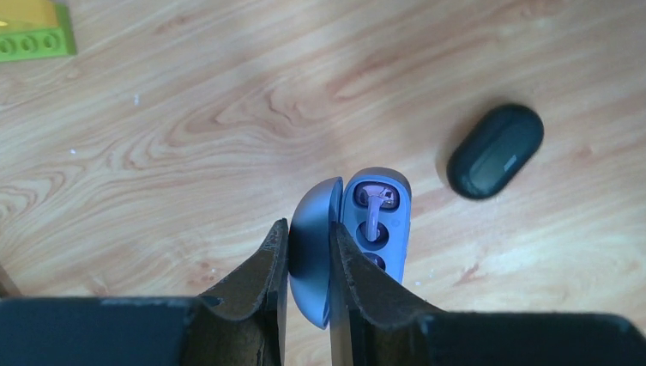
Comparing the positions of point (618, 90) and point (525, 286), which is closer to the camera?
point (618, 90)

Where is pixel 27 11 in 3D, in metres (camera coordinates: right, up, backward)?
(-0.178, 0.103, -0.217)

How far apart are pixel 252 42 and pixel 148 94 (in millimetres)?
81

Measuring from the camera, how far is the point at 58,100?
0.847 ft

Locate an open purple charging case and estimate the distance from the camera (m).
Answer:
(376, 221), 0.142 m

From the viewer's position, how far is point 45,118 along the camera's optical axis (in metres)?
0.261

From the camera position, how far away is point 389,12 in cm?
23.4

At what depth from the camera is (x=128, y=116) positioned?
0.258 metres

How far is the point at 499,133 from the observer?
0.736 ft

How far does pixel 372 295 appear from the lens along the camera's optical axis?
7.9 centimetres

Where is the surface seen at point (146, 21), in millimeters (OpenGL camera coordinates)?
(-118, 107, -243)

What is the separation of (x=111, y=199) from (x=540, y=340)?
11.74 inches

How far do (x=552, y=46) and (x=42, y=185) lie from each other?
367 mm

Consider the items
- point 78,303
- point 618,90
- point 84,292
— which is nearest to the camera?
point 78,303

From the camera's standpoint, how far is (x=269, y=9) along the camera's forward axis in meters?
0.237

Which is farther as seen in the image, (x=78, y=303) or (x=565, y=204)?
(x=565, y=204)

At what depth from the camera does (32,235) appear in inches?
11.12

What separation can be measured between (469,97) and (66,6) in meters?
0.275
